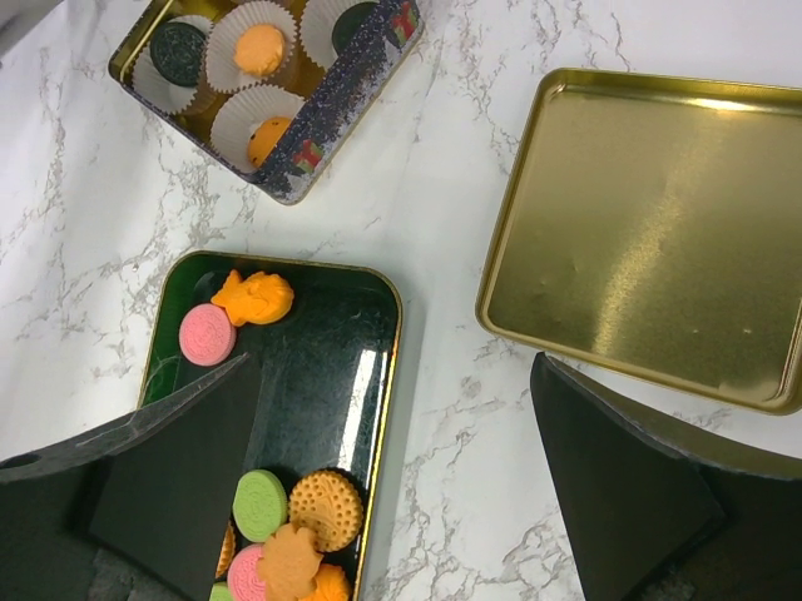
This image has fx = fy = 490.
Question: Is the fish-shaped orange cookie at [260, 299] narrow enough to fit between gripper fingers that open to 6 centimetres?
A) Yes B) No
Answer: A)

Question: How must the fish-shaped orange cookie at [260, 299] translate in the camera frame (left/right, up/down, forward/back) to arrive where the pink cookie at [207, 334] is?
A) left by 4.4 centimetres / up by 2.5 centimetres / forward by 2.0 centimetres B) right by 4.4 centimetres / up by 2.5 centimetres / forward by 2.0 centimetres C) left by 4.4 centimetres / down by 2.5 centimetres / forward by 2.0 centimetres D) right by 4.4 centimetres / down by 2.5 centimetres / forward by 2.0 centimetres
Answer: C)

